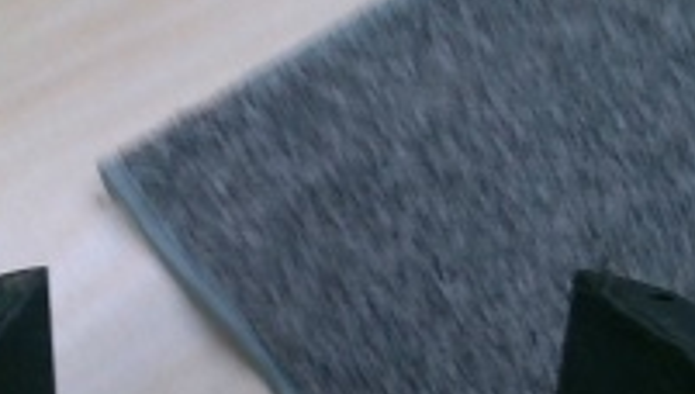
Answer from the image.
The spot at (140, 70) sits 8 inches from the camera.
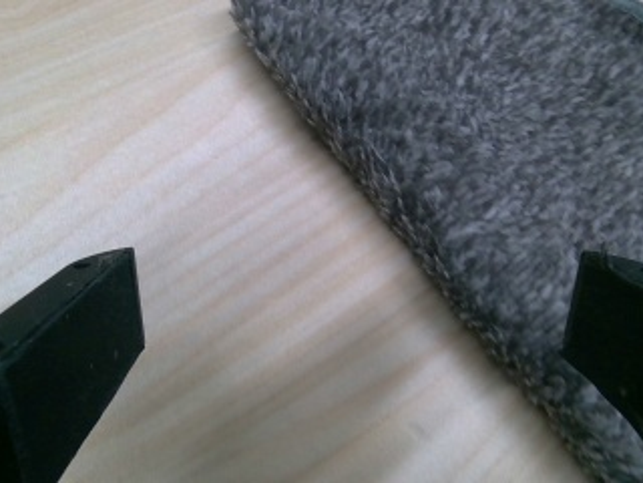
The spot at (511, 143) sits 6 inches from the camera.
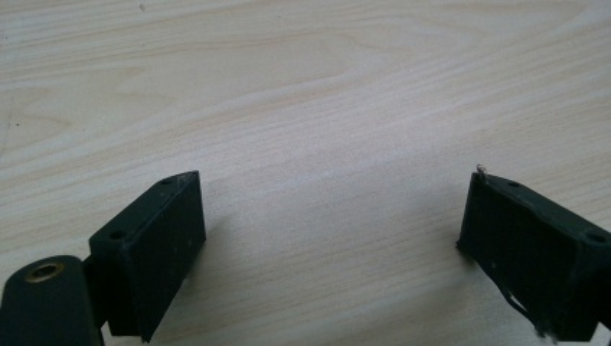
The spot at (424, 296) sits 4 inches from the camera.
